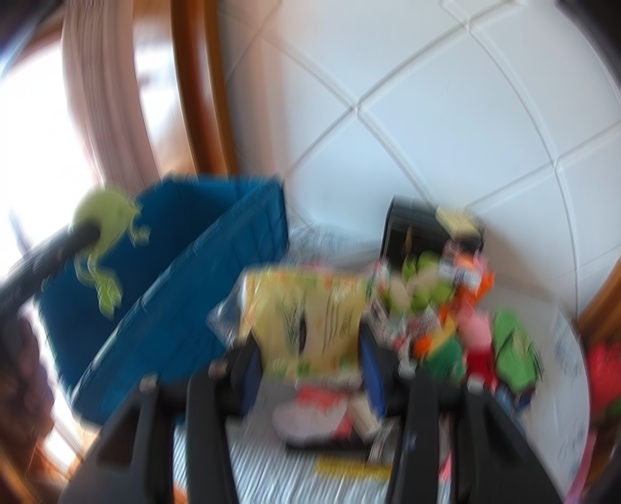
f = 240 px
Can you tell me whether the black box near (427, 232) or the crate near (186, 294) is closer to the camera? the crate
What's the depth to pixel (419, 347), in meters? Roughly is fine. 0.42 m
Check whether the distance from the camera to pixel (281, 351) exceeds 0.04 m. yes
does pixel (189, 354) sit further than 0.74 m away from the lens no
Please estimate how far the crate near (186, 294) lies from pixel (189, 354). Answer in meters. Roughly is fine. 0.10 m
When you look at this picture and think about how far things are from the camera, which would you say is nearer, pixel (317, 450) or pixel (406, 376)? pixel (406, 376)
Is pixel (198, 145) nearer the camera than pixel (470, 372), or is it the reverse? pixel (470, 372)
